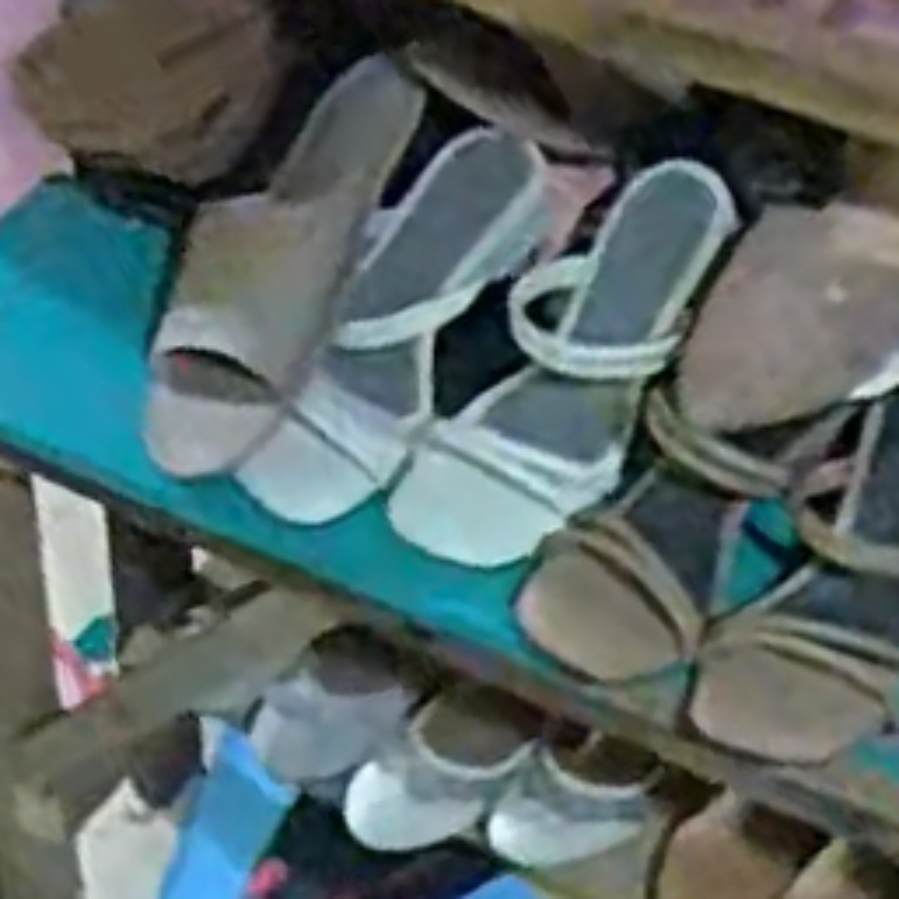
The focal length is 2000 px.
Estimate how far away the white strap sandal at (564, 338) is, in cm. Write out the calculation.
Opposite edges: (699, 162), (455, 564)
Actual size ~ 23.0 cm
Apparent size = sqrt((699 - 455)**2 + (564 - 162)**2) = 470 px
Distance from the camera = focal length * actual size / apparent size = 2000 * 23.0 / 470 = 97.9 cm
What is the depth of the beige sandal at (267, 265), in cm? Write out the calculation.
Opposite edges: (376, 54), (181, 479)
Actual size ~ 24.1 cm
Apparent size = sqrt((376 - 181)**2 + (479 - 54)**2) = 468 px
Distance from the camera = focal length * actual size / apparent size = 2000 * 24.1 / 468 = 103.0 cm
